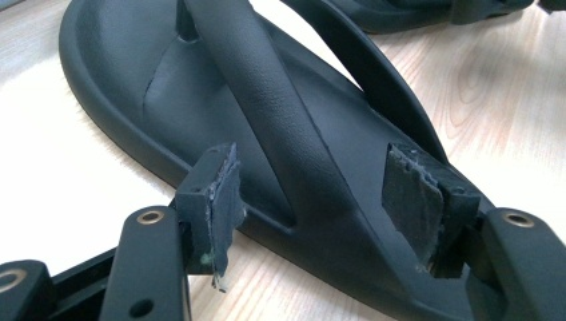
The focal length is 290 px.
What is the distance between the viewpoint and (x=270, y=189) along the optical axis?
0.120 metres

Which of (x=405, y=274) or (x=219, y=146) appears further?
(x=405, y=274)

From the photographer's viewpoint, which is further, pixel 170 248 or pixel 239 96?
pixel 239 96

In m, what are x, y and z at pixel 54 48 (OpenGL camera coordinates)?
(-0.123, 0.060, -0.155)

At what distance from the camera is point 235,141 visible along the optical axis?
0.435 ft

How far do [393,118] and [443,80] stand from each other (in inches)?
4.43

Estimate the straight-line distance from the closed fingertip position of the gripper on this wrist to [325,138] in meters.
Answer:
0.050

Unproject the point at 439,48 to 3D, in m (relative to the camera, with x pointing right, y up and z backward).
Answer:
(0.138, 0.099, -0.255)

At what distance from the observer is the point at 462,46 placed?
266 mm

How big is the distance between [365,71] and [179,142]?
10.2 centimetres

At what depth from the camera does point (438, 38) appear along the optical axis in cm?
26.0

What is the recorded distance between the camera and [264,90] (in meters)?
0.113

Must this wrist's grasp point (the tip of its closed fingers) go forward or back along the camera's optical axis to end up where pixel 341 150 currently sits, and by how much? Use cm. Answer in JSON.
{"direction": "forward", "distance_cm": 4.4}

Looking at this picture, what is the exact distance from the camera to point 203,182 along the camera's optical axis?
0.244 ft

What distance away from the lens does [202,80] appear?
15.3cm

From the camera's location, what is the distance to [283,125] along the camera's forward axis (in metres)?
0.113

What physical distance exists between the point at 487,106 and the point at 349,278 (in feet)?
0.682

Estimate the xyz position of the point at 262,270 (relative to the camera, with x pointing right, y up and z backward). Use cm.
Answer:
(-1.0, -5.4, -14.1)

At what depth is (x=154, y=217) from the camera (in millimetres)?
69

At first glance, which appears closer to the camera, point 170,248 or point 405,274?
point 170,248

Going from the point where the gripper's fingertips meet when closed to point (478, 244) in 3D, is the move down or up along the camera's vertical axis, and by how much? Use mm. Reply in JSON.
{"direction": "down", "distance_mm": 18}

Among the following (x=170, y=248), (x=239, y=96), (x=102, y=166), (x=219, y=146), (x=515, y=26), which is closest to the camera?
(x=170, y=248)

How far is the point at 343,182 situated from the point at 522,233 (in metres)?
0.061

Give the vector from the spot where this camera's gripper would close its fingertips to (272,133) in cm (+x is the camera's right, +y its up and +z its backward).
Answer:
(-1.4, 1.3, -0.2)

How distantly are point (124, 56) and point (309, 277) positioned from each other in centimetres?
14.5

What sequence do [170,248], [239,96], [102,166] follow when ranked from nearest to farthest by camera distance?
[170,248], [239,96], [102,166]

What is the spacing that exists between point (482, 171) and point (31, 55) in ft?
0.952
